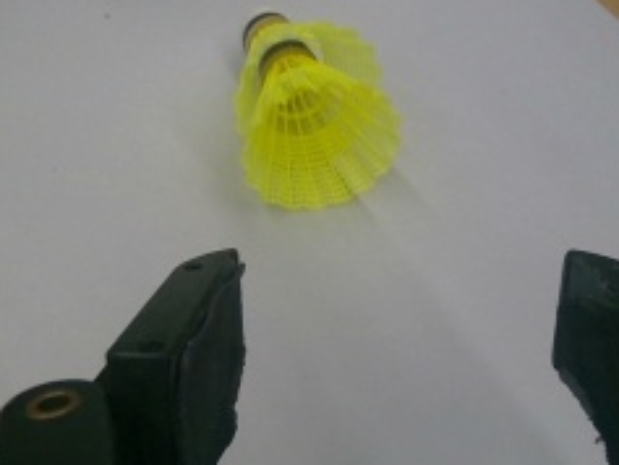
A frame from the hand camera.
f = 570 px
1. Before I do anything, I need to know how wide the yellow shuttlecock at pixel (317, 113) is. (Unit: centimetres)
6.9 cm
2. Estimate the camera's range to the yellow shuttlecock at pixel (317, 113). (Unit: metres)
0.249 m
